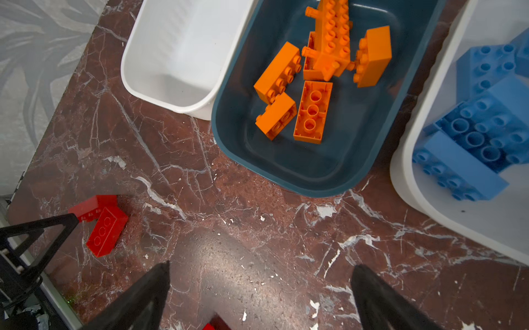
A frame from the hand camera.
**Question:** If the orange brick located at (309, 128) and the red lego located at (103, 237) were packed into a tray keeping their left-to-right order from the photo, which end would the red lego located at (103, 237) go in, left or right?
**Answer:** Left.

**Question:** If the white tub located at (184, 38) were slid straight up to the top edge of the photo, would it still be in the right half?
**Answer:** No.

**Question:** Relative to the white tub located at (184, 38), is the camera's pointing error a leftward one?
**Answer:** No.

